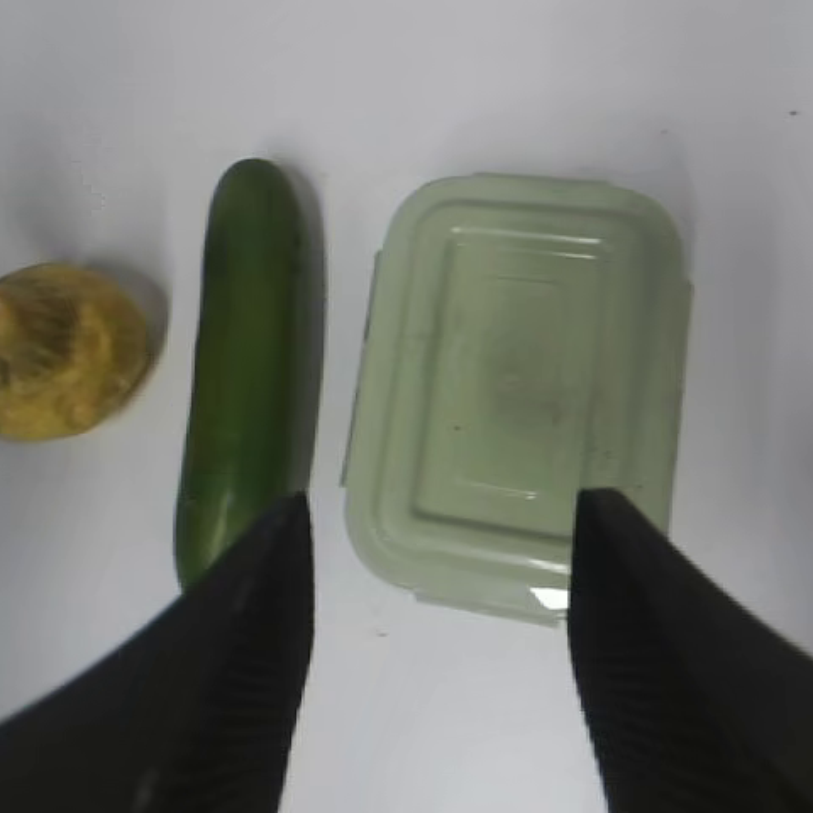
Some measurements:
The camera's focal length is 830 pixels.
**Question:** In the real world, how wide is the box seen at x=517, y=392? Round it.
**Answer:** Approx. 11cm.

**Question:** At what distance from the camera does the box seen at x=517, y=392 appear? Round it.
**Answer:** Approx. 27cm.

